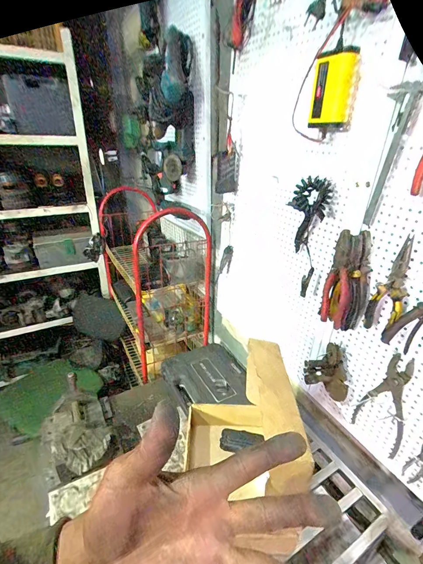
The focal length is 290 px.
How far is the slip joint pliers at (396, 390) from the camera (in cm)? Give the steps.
Edge pixels: (414, 359), (389, 457)
True size across the view: about 21.1 cm
Size in the image = sqrt((414 - 389)^2 + (457 - 359)^2) = 101 px
Depth = focal length * true size / size in the image = 290 * 21.1 / 101 = 60.6 cm
